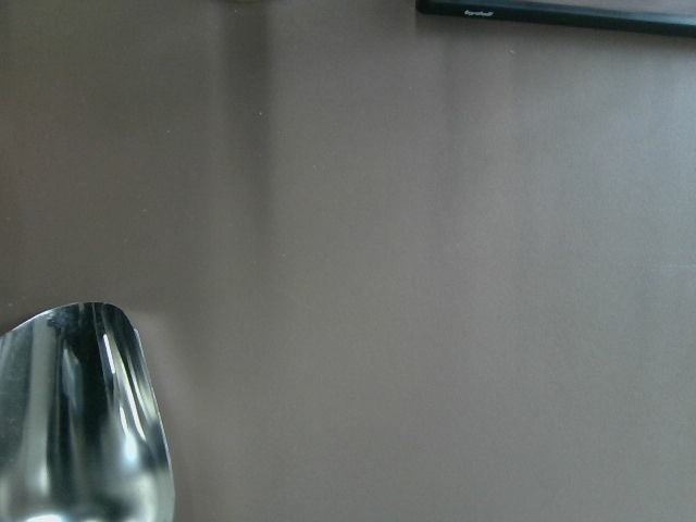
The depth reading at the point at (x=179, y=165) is 0.275 m.
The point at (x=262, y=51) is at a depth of 0.274 m.
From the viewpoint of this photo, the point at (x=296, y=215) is 0.283 m away.
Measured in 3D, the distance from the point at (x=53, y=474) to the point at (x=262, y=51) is 0.247 m.
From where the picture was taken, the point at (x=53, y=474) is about 0.257 m away.
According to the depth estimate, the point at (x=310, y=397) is 0.292 m from the camera.
